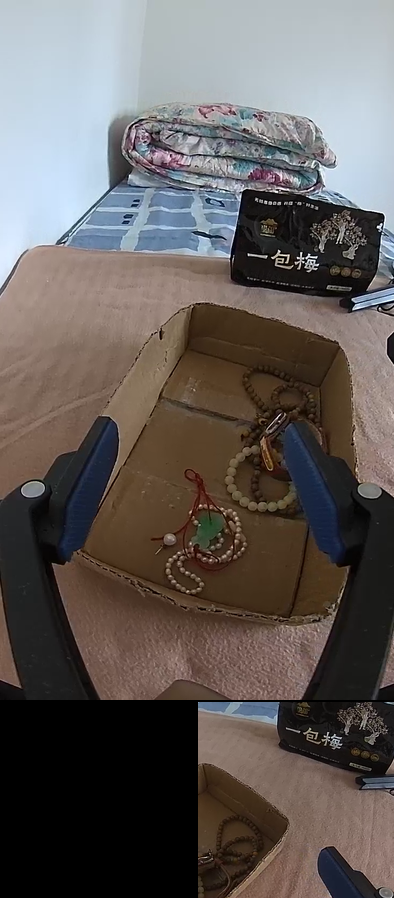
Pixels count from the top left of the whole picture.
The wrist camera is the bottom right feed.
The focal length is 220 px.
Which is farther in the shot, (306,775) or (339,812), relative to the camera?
(306,775)

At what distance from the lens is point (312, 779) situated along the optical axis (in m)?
0.400

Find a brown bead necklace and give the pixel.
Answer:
(238, 840)

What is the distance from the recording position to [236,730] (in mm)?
464

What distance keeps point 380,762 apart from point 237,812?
28.0cm

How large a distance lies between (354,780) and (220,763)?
0.870 feet

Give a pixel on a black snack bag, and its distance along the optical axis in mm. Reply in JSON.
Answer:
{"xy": [340, 734], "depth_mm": 387}

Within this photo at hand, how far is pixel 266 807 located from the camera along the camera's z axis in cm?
26.7

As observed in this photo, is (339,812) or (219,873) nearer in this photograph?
(219,873)

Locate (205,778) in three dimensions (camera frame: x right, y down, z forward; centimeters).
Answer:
(-14.0, -3.3, 31.4)

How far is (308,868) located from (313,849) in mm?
31

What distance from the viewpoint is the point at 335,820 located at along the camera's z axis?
34.4 centimetres

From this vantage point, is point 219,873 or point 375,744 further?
point 375,744

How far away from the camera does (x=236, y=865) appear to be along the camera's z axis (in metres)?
0.256

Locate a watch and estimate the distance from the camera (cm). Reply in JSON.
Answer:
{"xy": [203, 862], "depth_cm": 22.4}

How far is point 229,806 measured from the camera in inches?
12.35

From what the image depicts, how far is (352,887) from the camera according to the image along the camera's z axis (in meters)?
0.085

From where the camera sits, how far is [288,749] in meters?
0.446

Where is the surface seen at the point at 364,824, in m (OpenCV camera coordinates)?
(0.117, 0.040, 0.350)

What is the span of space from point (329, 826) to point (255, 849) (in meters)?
0.124
